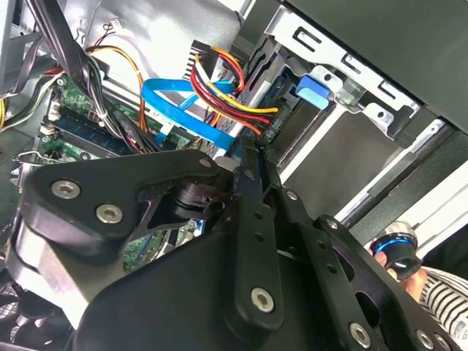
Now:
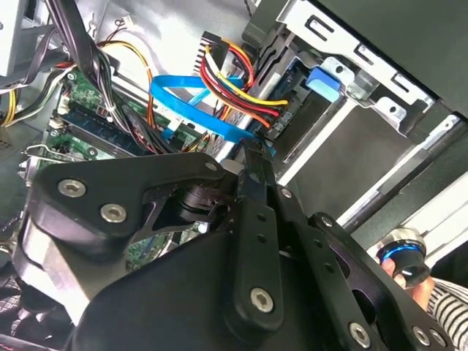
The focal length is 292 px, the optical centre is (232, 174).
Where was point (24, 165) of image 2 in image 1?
[16, 172]
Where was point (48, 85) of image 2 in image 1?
[37, 91]
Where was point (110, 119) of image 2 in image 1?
[102, 124]
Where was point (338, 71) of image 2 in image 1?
[326, 79]
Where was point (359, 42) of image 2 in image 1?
[346, 52]
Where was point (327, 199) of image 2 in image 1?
[320, 199]
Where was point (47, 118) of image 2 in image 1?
[37, 124]
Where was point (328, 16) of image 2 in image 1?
[315, 28]
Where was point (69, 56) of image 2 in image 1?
[57, 63]
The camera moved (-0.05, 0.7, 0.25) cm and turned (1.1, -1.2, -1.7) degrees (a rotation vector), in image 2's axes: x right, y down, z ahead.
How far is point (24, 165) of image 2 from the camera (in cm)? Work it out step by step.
Match in image 1: (16, 172)
Lens distortion: small
Without the rotation = (16, 172) rotated by (-1.1, 1.2, 1.7) degrees = (25, 171)
Shift in y = 171 - 165 = 6 px, too small to triangulate
Depth: about 30.7 cm
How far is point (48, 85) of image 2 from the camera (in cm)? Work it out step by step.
Match in image 1: (37, 91)
Lens distortion: small
Without the rotation = (37, 91) rotated by (-1.1, 1.2, 1.7) degrees = (49, 93)
Shift in y = 93 - 85 = 8 px, too small to triangulate
Depth: about 28.8 cm
